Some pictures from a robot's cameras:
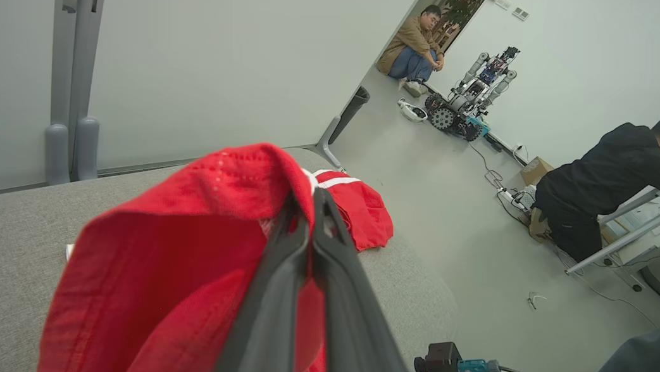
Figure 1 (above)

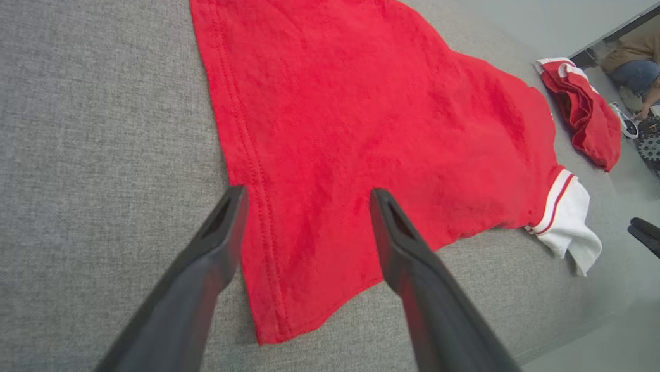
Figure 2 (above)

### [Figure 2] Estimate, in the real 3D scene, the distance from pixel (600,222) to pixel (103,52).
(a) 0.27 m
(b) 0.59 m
(b)

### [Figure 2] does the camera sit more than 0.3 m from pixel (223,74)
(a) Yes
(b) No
(b)

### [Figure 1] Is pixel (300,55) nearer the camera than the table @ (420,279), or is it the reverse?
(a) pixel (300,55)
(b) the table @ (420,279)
(b)

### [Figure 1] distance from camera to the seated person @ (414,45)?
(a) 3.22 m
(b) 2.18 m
(a)

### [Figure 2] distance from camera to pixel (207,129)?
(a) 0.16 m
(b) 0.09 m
(a)

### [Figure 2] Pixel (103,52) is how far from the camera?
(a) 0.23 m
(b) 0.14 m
(b)

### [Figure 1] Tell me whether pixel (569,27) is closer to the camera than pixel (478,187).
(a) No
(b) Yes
(a)

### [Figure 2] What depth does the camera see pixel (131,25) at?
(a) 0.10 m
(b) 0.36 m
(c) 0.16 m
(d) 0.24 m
(c)

